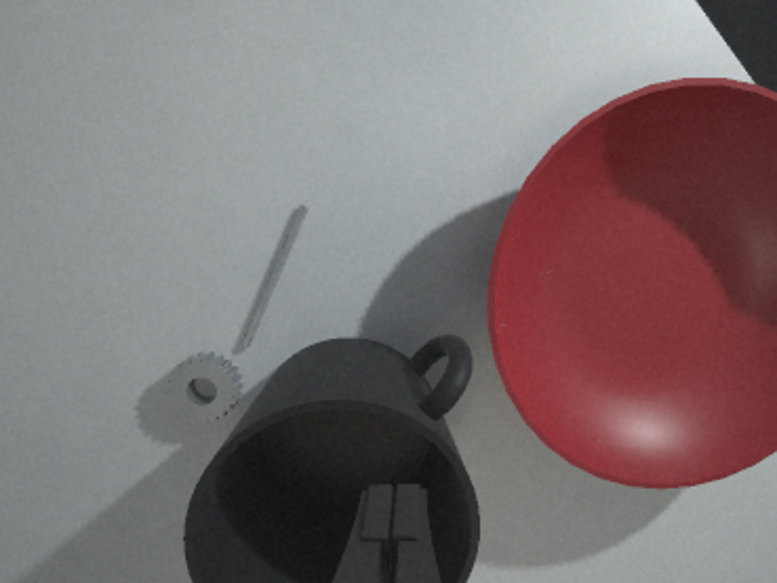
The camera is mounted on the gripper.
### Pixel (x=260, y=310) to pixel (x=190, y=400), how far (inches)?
About 2in

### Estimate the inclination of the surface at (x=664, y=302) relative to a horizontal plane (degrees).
About 0 deg

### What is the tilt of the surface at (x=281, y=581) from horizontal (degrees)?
About 89 deg

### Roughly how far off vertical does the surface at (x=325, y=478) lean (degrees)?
About 90 deg

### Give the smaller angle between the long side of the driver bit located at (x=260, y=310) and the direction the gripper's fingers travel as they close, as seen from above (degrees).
About 64 deg

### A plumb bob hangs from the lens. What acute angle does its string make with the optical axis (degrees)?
About 8 deg

